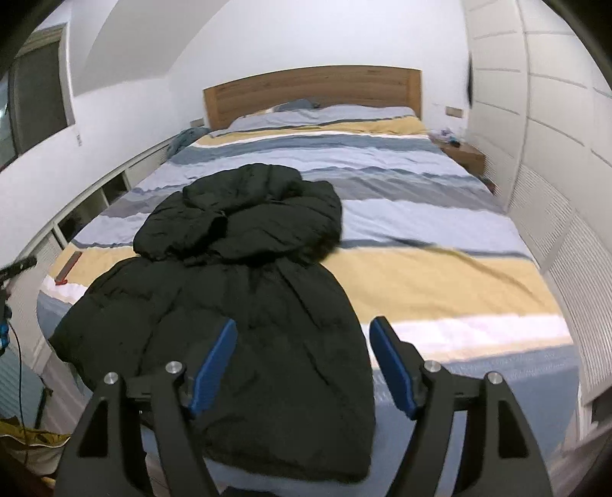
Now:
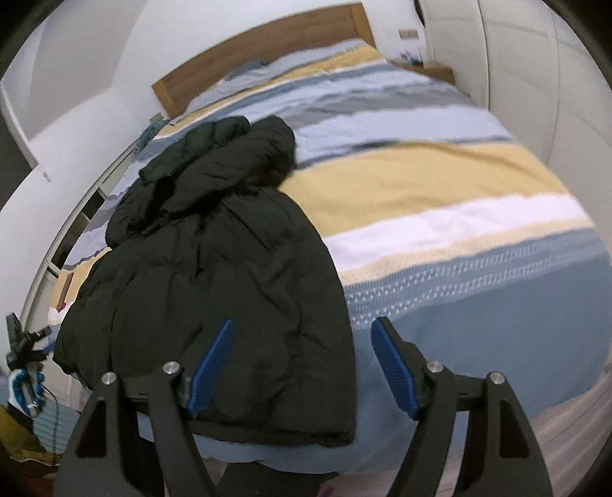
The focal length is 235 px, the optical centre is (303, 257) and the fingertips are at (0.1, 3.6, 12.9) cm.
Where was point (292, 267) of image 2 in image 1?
[342, 355]
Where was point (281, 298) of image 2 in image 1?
[331, 378]
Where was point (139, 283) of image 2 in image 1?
[180, 318]
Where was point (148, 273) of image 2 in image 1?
[191, 311]
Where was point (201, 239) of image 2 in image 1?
[253, 297]
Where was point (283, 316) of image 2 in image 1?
[331, 391]
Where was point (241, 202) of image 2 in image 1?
[297, 274]
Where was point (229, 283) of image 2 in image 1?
[285, 352]
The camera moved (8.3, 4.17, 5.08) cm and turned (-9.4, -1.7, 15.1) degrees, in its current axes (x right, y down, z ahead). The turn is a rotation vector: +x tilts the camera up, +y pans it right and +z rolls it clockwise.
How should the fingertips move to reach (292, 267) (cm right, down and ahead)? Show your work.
In image 1: (342, 355)
Lens distortion: small
Corrected for the turn = (342, 355) rotated by (9.4, 1.7, -15.1) degrees = (365, 300)
Parallax in x = 365 − 292 = 73 px
Pixels from centre = 365 − 303 = 62 px
Depth = (focal length × move right − pixels from centre × move ahead) ÷ parallax = (235 × 8.3 − 62 × 5.08) ÷ 73 = (1950.5 − 314.96) ÷ 73 = 1635.54 ÷ 73 = 22.4 cm
Right of the camera = (x − centre x) × depth ÷ focal length = (292 − 303) × 22.4 ÷ 235 = -1.0 cm
Down from the camera = (y − centre y) × depth ÷ focal length = (267 − 257) × 22.4 ÷ 235 = 1.0 cm
From the fingertips = (right, down, depth) − fingertips = (-1.0, 1.0, 22.4) − (0.1, 3.6, 12.9) = (-1.1, -2.6, 9.5) cm
Between the fingers? no
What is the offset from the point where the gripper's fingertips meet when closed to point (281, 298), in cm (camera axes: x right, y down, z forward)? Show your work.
In image 1: (331, 378)
Lens distortion: too large to triangulate
Depth ≈ 20.0 cm
Right of the camera = (x − centre x) × depth ÷ focal length = (281 − 303) × 20.0 ÷ 235 = -1.9 cm
Down from the camera = (y − centre y) × depth ÷ focal length = (298 − 257) × 20.0 ÷ 235 = 3.5 cm
From the fingertips = (right, down, depth) − fingertips = (-1.9, 3.5, 20.0) − (0.1, 3.6, 12.9) = (-2.0, -0.1, 7.1) cm
Between the fingers? no
